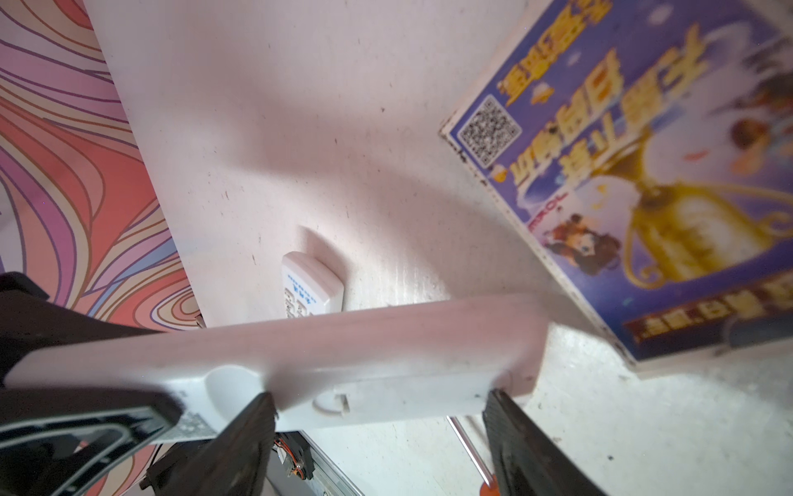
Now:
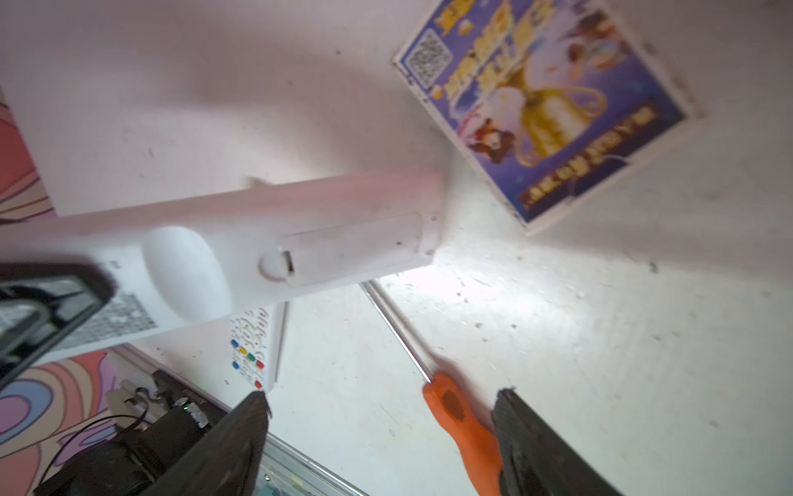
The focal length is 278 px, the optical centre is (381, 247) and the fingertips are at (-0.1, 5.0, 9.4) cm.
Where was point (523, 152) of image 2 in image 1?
[634, 267]
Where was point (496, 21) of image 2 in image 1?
[593, 85]
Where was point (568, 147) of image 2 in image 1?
[722, 274]
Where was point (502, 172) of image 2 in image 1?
[597, 287]
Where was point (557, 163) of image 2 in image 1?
[700, 294]
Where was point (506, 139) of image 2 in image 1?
[604, 245]
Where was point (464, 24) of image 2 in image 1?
[540, 89]
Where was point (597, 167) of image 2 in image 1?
[781, 313]
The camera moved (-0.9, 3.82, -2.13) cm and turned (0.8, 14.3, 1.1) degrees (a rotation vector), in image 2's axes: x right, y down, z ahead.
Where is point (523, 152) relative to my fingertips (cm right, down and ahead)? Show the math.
Same point in image 1: (634, 267)
Lens distortion: small
Without the rotation = (634, 267) rotated by (-0.8, -14.3, -1.1) degrees = (529, 264)
Disparity in y = 264 - 152 = 112 px
Pixels from centre = 264 - 247 = 17 px
Depth = (focal length × move down - pixels from centre × move ahead) / disparity = (278 × 3.82 - 17 × (-2.13)) / 112 = (1061.96 - (-36.21)) / 112 = 1098.17 / 112 = 9.8 cm
Right of the camera ≈ 5.0 cm
Down from the camera ≈ -3.2 cm
From the fingertips = (right, down, depth) - fingertips = (5.0, -3.2, 9.8) - (-0.1, 5.0, 9.4) = (5.1, -8.2, 0.4) cm
Would the fingertips close on that exact spot? no
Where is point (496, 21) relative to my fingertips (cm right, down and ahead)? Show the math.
Same point in image 1: (593, 85)
Lens distortion: small, but non-square pixels can throw off triangulation
Depth by eye ≈ 9.6 cm
Right of the camera ≈ 4.0 cm
Down from the camera ≈ -7.3 cm
From the fingertips = (right, down, depth) - fingertips = (4.0, -7.3, 9.6) - (-0.1, 5.0, 9.4) = (4.1, -12.3, 0.2) cm
Would the fingertips close on that exact spot? no
